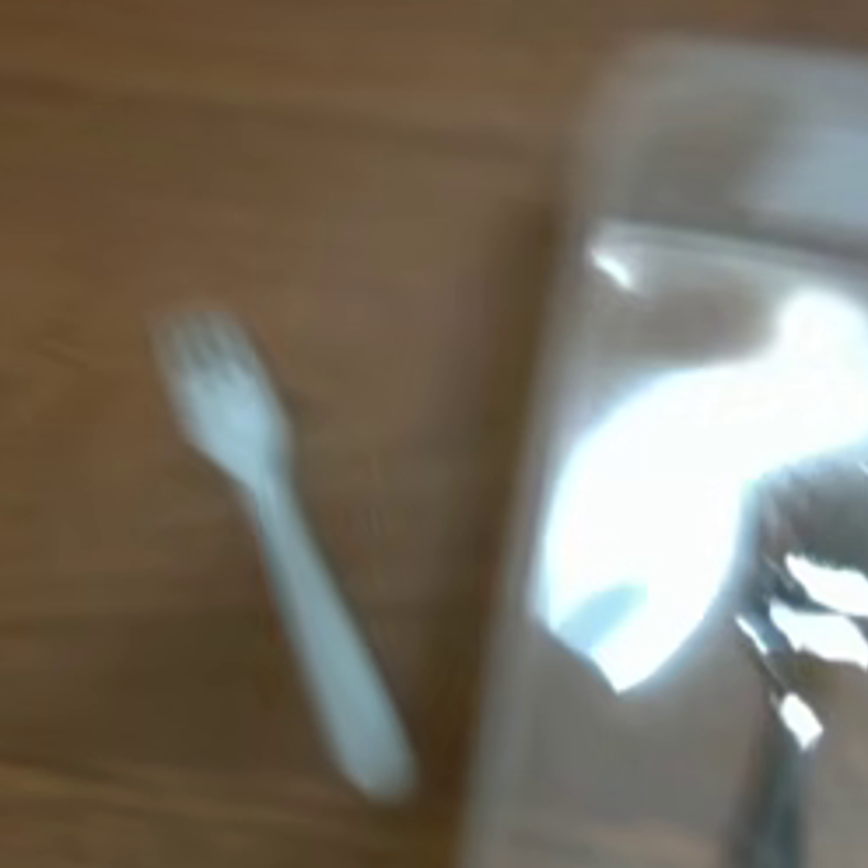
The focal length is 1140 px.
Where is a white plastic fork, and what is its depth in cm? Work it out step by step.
Location: (211, 365)
Edge pixels: (183, 312), (405, 796)
Size in the image = √((405 - 183)² + (796 - 312)²) = 532 px
Physical size ≈ 16.7 cm
Depth = focal length × physical size / size in the image = 1140 × 16.7 / 532 = 35.8 cm
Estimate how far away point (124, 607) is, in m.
0.357
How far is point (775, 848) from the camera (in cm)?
36.6
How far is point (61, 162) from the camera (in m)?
0.352
